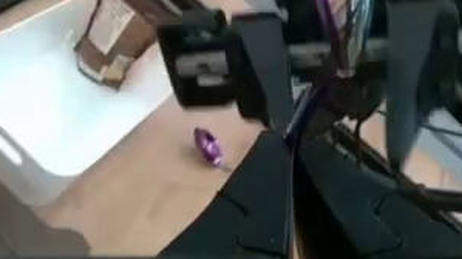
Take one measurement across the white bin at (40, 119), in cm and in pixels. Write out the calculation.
Actual size ≈ 15.5 cm
Edges: (2, 31), (108, 150)
Size in the image = √((108 - 2)² + (150 - 31)²) = 159 px
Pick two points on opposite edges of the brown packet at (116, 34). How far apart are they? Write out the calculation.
Actual size ≈ 6.5 cm
Edges: (91, 16), (141, 52)
Size in the image = √((141 - 91)² + (52 - 16)²) = 62 px
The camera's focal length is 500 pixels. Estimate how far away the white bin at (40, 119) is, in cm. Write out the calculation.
Distance from the camera = focal length × actual size / size in the image = 500 × 15.5 / 159 = 48.7 cm
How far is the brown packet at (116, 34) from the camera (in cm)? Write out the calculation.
Distance from the camera = focal length × actual size / size in the image = 500 × 6.5 / 62 = 52.4 cm
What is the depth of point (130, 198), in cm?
49.0
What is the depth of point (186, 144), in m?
0.57
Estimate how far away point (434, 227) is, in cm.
6.4
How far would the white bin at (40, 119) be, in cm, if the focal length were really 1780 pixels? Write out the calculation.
Distance from the camera = focal length × actual size / size in the image = 1780 × 15.5 / 159 = 173.5 cm
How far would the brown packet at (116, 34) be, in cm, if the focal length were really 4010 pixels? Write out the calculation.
Distance from the camera = focal length × actual size / size in the image = 4010 × 6.5 / 62 = 420.4 cm
